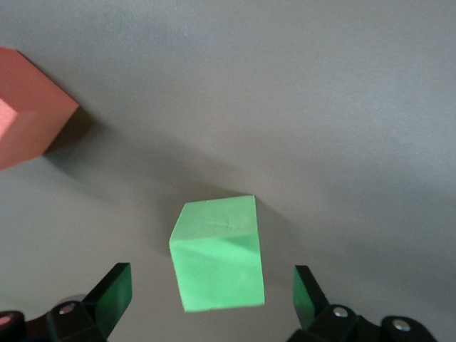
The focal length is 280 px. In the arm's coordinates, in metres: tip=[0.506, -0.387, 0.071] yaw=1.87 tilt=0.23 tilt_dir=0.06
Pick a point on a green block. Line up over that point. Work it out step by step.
Green block: pixel (214, 241)
Spot straight below the gripper: (214, 266)
Gap right in the picture ~ 0.001 m
Gap up in the picture ~ 0.017 m
Picture right, in the arm's axes = (cos(yaw), sin(yaw)) = (cos(1.87), sin(1.87)) = (-0.295, 0.956)
Picture up, in the arm's axes = (-sin(yaw), cos(yaw)) = (-0.956, -0.295)
Move = gap right * picture right + gap up * picture up = 0.001 * (-0.295, 0.956) + 0.017 * (-0.956, -0.295) = (-0.017, -0.004) m
Target = tip + move = (0.506, -0.387) + (-0.017, -0.004) = (0.489, -0.391) m
Distance to move = sqrt((-0.017)**2 + (-0.004)**2) = 0.017 m
Already lined up (within 0.02 m)? 0.017 < 0.02, so yes
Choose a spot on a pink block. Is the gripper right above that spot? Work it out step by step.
Pink block: pixel (35, 108)
Spot straight below the gripper: (214, 266)
Gap right in the picture ~ -0.111 m
Gap up in the picture ~ 0.098 m
Picture right, in the arm's axes = (cos(yaw), sin(yaw)) = (cos(1.87), sin(1.87)) = (-0.295, 0.956)
Picture up, in the arm's axes = (-sin(yaw), cos(yaw)) = (-0.956, -0.295)
Move = gap right * picture right + gap up * picture up = -0.111 * (-0.295, 0.956) + 0.098 * (-0.956, -0.295) = (-0.061, -0.135) m
Target = tip + move = (0.506, -0.387) + (-0.061, -0.135) = (0.445, -0.522) m
Distance to move = sqrt((-0.061)**2 + (-0.135)**2) = 0.148 m
Lined up (within 0.02 m)? 0.148 >= 0.02, so no
